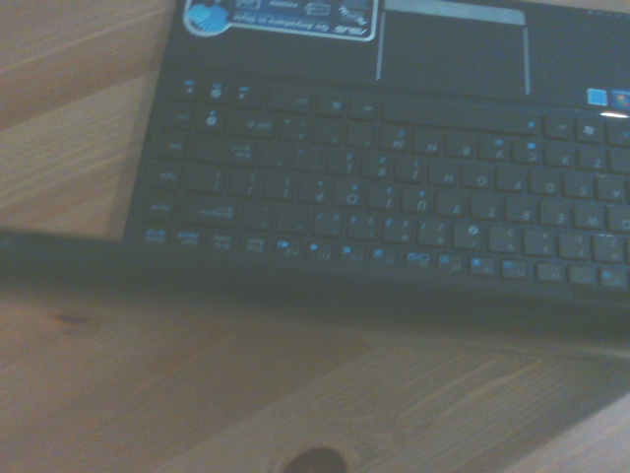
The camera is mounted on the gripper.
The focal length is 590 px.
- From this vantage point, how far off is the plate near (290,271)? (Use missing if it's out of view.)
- missing
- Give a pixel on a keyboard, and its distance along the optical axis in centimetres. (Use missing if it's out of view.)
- (394,212), 31.5 cm
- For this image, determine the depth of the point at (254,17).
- 34.9 cm.
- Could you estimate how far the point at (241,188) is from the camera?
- 31.5 cm.
